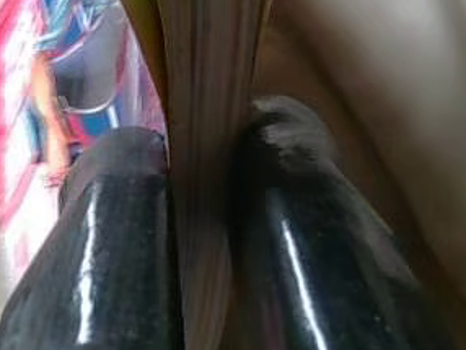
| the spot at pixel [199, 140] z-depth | 0.085 m |
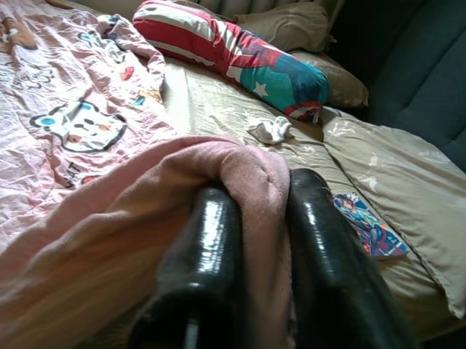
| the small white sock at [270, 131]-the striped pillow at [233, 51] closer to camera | the small white sock |
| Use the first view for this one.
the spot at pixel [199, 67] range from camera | 0.080 m |
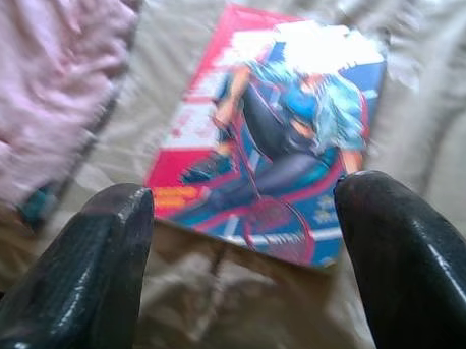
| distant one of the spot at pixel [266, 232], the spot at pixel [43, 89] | the spot at pixel [43, 89] |
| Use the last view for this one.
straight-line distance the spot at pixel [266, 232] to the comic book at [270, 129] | 0.081 m |
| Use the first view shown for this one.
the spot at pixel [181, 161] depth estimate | 0.085 m |
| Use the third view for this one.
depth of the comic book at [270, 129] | 0.313 m |
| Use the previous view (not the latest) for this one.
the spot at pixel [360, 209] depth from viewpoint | 0.767 m |
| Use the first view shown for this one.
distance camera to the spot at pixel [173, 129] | 0.083 m |
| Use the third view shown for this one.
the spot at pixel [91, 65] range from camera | 0.340 m |
